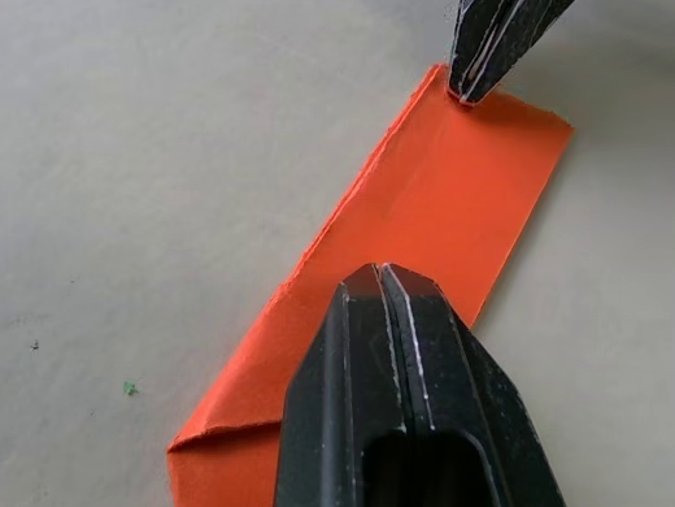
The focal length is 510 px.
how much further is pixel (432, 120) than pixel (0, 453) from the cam around 45 millimetres
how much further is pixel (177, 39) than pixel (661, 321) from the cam around 21 millimetres
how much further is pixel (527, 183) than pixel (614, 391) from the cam around 20 millimetres
